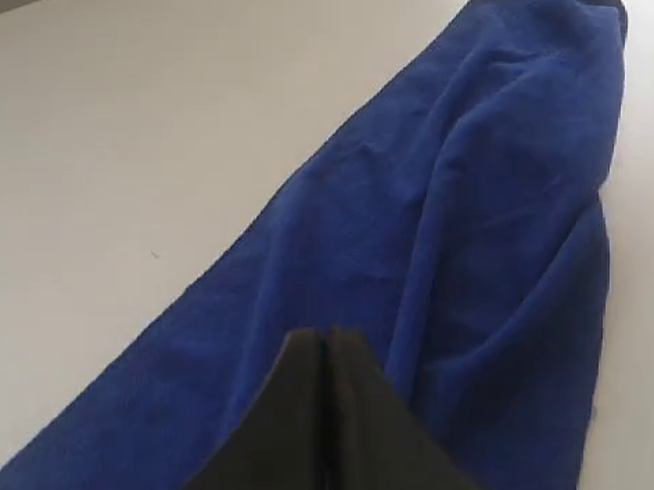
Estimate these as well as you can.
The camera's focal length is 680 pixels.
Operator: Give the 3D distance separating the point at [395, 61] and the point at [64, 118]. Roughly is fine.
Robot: 10 inches
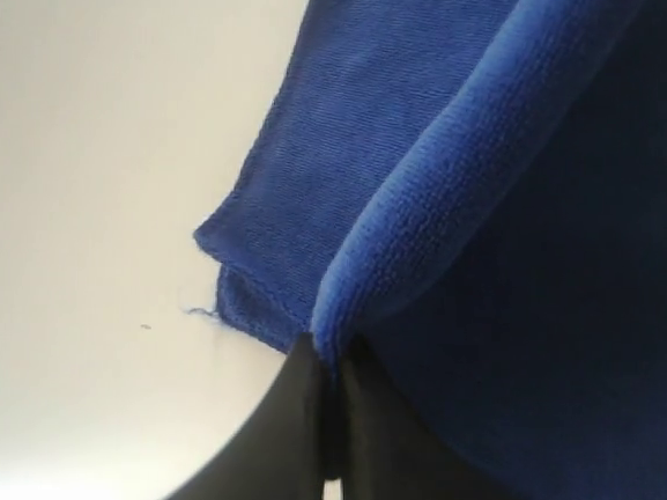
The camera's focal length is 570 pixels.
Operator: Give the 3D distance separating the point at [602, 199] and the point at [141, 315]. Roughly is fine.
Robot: 7 inches
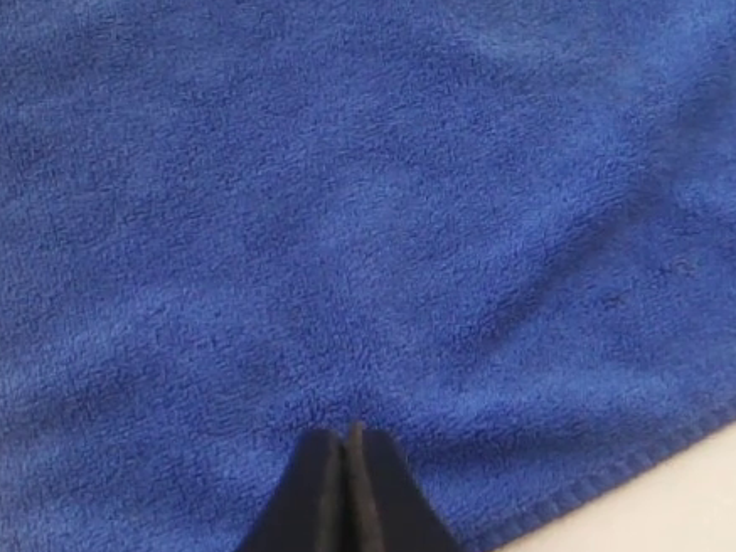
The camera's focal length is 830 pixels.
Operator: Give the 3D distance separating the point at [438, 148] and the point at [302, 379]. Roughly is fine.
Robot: 2 inches
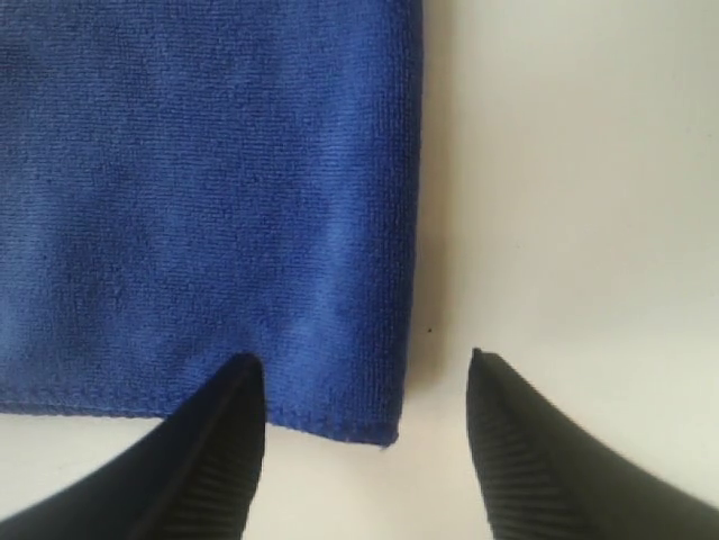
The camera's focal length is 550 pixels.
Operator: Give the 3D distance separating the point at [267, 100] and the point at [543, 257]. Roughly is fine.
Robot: 3 inches
